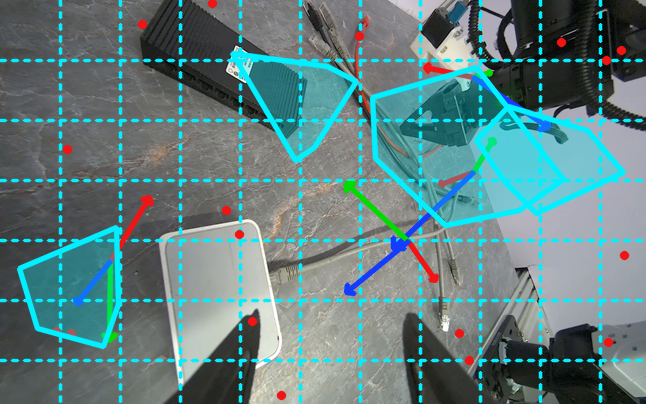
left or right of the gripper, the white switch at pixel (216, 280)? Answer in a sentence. In this image, the white switch at pixel (216, 280) sits on the gripper's left.
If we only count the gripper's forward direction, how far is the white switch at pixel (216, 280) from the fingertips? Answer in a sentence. In the gripper's forward direction, the gap from the tips to the white switch at pixel (216, 280) measures 6.3 cm.
